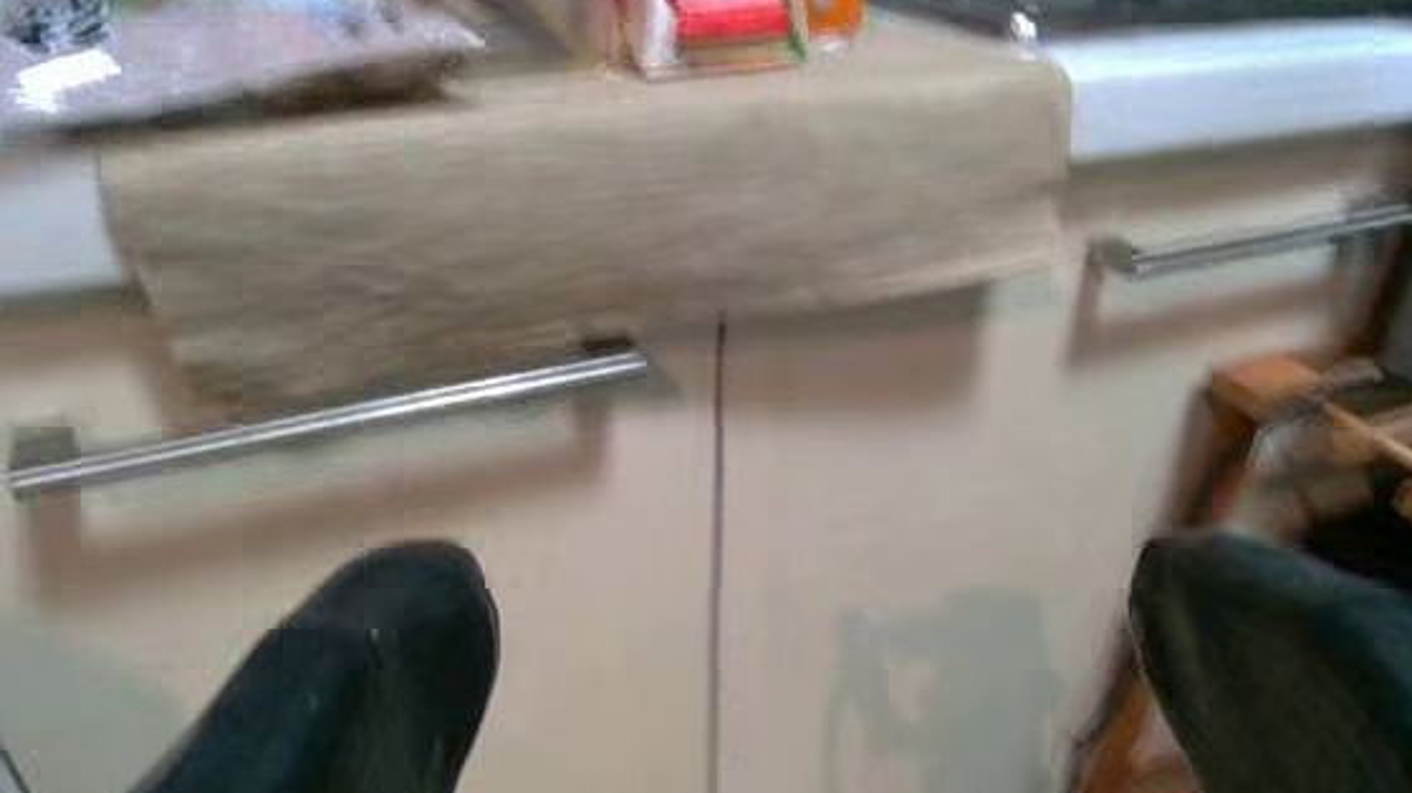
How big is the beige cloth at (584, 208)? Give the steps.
Physical size ≈ 30.3 cm
Endpoints: (142, 287), (1070, 122)
Size in pixels = sqrt((1070 - 142)^2 + (287 - 122)^2) = 943 px
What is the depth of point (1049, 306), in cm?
45.9
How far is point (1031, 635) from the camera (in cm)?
60.2
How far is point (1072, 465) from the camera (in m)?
0.526
